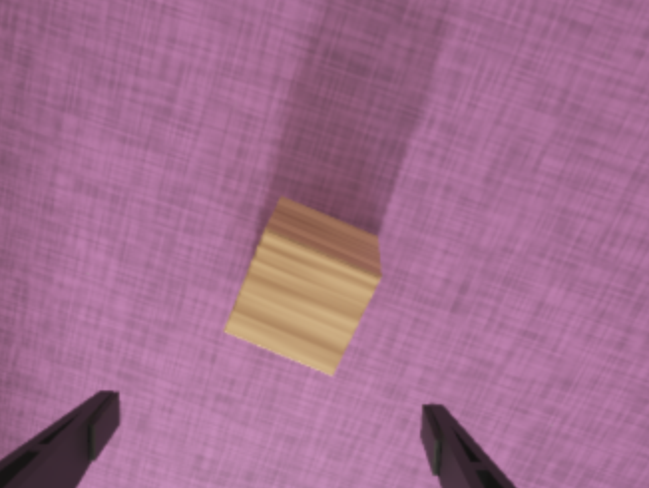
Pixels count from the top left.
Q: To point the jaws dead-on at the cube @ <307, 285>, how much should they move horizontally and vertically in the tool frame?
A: Right by 0.8 cm / up by 1.8 cm
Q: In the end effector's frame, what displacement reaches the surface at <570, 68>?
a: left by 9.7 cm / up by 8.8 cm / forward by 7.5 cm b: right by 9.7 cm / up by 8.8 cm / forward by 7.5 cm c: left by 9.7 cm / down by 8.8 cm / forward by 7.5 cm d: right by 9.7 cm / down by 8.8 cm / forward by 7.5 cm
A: b
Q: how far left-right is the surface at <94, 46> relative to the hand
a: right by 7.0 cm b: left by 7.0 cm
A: b
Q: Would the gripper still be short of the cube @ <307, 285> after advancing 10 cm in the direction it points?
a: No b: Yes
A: a
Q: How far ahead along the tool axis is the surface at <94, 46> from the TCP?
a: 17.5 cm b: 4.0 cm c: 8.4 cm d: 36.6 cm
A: c
